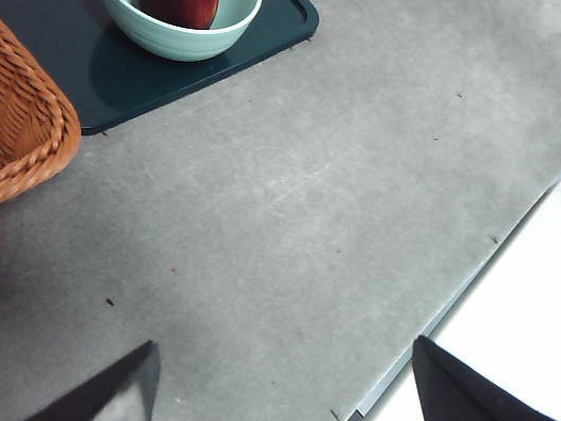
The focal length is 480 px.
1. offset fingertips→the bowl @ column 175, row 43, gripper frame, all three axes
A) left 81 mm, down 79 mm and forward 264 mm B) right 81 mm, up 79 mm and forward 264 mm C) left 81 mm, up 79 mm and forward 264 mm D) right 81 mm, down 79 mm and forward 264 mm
C) left 81 mm, up 79 mm and forward 264 mm
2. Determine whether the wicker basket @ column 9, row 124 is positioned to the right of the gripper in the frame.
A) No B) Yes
A) No
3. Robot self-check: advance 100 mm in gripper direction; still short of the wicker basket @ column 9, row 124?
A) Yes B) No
A) Yes
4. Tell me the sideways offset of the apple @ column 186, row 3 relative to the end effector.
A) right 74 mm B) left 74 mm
B) left 74 mm
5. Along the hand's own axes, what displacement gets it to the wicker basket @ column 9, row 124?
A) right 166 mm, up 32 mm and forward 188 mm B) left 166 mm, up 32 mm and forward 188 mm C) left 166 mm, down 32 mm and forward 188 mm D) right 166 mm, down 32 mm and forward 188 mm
B) left 166 mm, up 32 mm and forward 188 mm
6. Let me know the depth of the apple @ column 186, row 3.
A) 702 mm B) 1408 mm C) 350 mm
C) 350 mm
